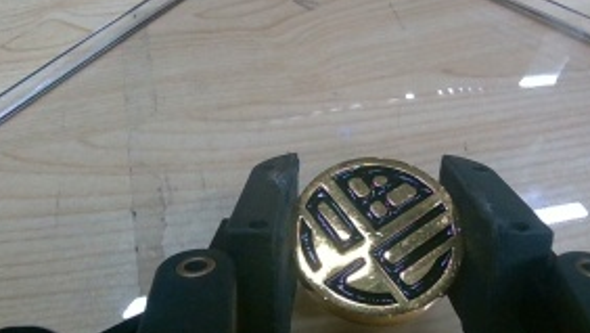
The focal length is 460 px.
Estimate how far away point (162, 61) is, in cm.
15.7
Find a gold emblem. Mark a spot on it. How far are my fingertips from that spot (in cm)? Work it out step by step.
Where the fingertips would meet: at (365, 208), depth: about 11.4 cm
Gold emblem: at (377, 231), depth: about 7.4 cm
Forward = object depth - fingertip depth = 7.4 - 11.4 = -4.0 cm
Right of the fingertips: about -0.1 cm
Down from the fingertips: about 0.1 cm
Straight-line distance = sqrt(forward^2 + right^2 + down^2) = sqrt((-4.0)^2 + (-0.1)^2 + 0.1^2) = 4.0 cm
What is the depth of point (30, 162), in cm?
13.5
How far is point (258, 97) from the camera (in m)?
0.15
